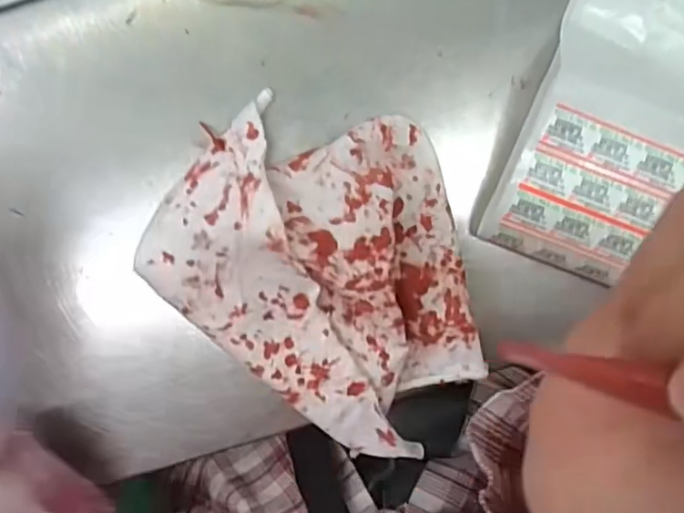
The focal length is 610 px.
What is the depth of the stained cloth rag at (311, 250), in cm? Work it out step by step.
Edge pixels: (202, 150), (485, 378)
Physical size ~ 15.9 cm
Apparent size = sqrt((485 - 202)**2 + (378 - 150)**2) = 363 px
Distance = focal length * physical size / apparent size = 610 * 15.9 / 363 = 26.7 cm
